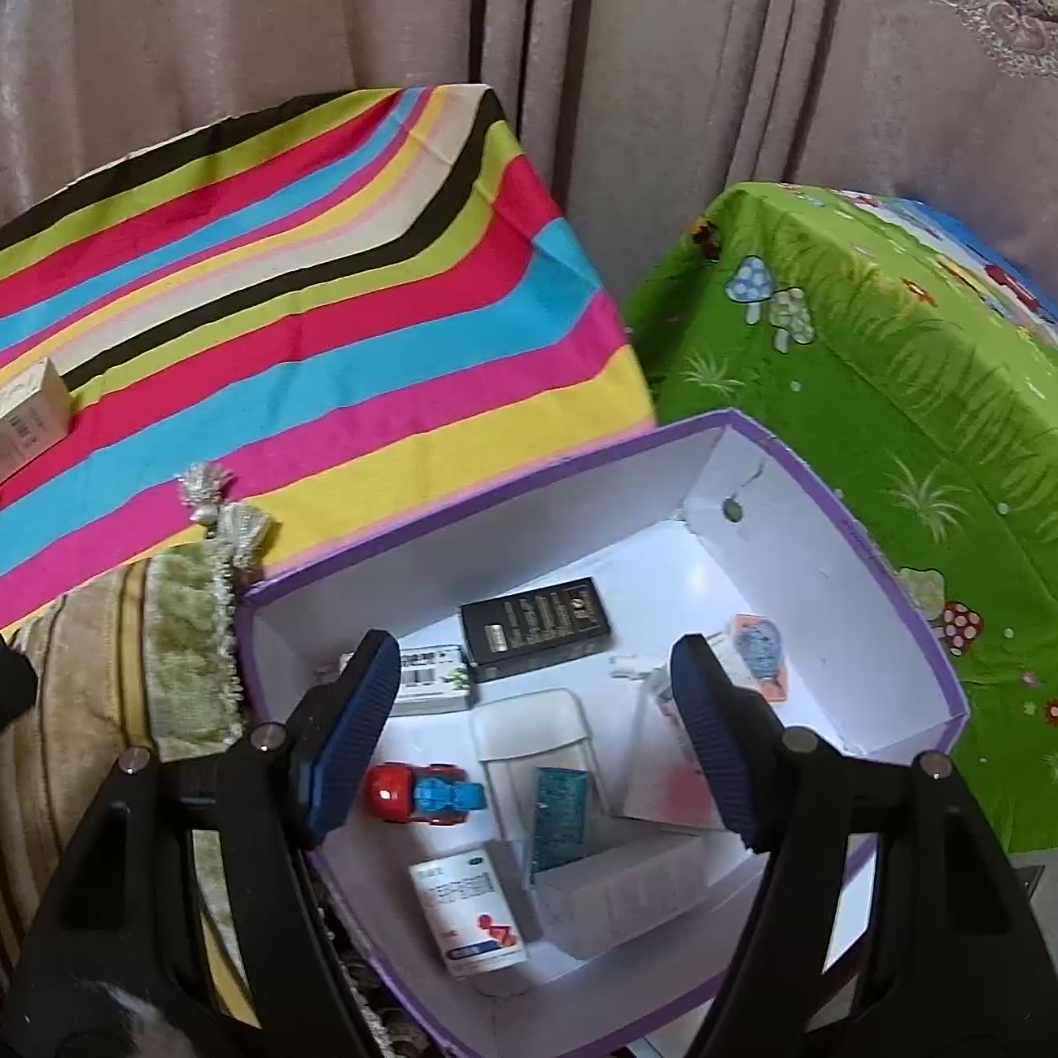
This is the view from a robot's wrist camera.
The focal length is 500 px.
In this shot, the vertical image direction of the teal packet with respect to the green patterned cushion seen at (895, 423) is down.
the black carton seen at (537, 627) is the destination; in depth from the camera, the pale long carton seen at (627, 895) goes farther
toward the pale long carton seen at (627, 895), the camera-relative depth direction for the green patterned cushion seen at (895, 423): closer
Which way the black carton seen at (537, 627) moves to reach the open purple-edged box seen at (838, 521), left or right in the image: right.
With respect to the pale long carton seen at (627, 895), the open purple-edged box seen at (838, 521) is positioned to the right in the frame.
